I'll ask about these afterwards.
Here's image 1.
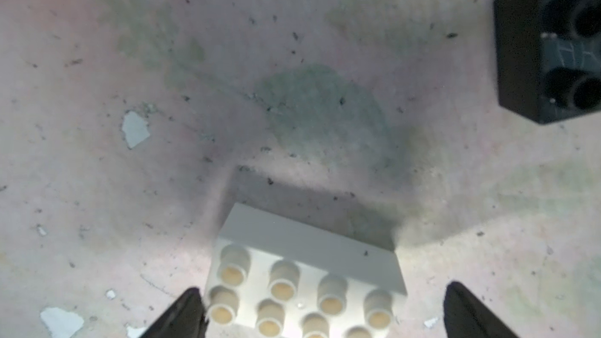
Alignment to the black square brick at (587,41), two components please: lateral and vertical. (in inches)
right: 2.5, then up: 3.0

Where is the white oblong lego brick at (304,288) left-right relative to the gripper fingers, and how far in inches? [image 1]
left: 0.2

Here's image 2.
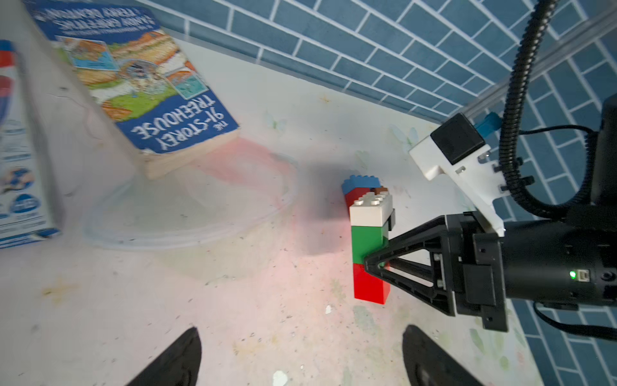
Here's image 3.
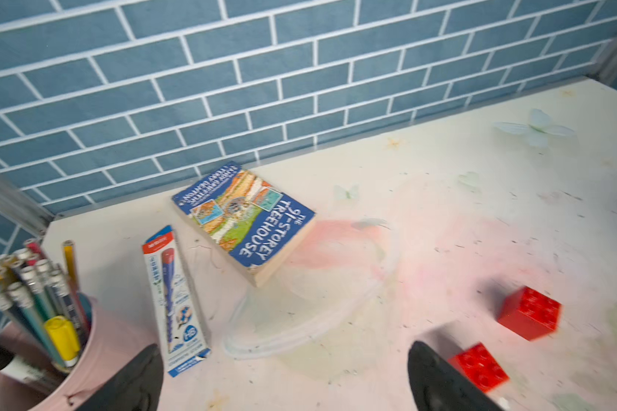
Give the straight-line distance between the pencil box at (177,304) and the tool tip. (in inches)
10.8

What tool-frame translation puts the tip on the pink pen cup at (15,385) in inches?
left: 9.5, then down: 5.7, then forward: 2.6

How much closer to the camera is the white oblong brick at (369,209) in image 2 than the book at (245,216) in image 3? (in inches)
6.1

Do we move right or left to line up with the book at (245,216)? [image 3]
left

